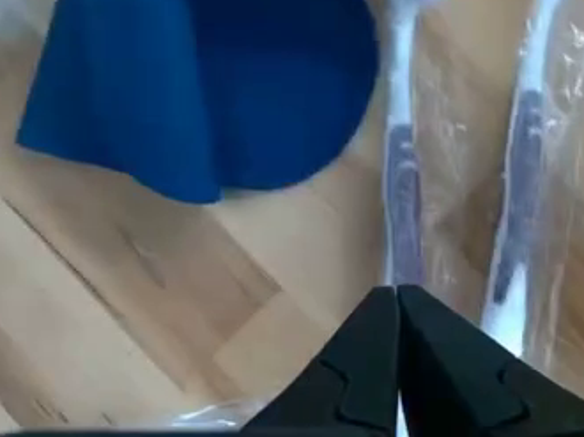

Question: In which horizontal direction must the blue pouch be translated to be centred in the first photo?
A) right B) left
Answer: A) right

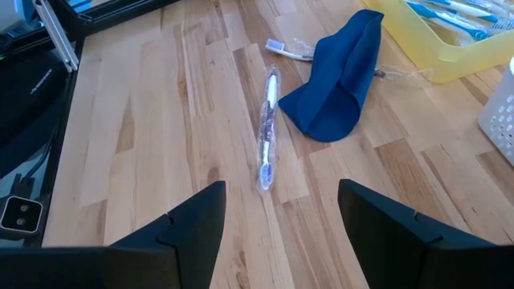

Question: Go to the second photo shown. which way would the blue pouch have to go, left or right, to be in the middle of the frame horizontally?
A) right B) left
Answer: B) left

